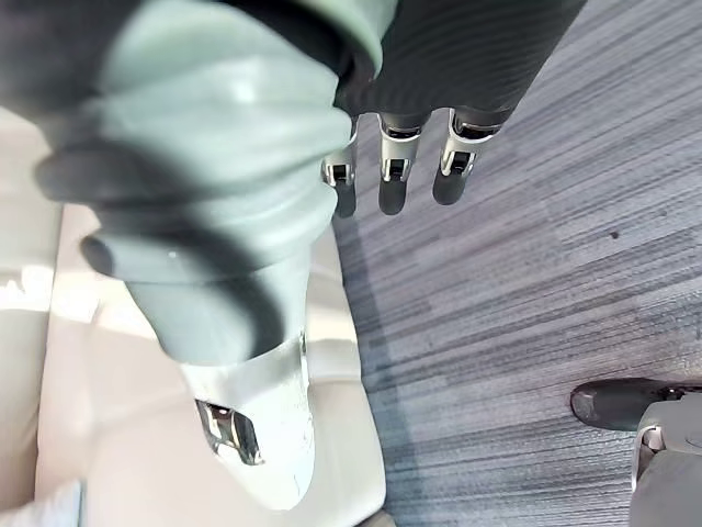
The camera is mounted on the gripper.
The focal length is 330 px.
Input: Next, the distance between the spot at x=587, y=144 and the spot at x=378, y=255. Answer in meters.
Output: 0.410
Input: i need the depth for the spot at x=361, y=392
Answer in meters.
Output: 0.652
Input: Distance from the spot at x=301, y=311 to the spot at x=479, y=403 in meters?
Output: 0.584
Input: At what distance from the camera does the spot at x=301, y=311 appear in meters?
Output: 0.070
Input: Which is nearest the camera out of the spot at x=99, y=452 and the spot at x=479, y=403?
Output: spot at x=99, y=452
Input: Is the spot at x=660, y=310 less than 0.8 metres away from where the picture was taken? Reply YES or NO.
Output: YES.
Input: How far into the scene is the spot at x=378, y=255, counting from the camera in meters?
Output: 0.722
